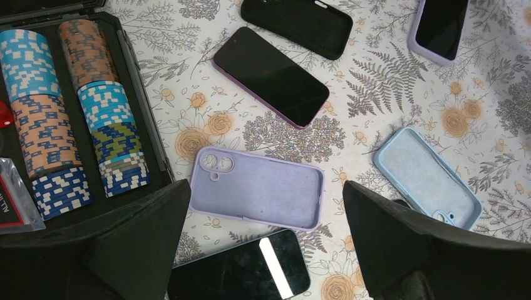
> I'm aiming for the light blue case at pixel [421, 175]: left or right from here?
right
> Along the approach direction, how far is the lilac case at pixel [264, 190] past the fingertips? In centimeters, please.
around 8.5 centimetres
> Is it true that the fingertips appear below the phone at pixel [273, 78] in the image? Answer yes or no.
yes
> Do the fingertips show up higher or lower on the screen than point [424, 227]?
higher
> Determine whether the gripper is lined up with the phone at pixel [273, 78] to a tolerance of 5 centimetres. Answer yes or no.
no
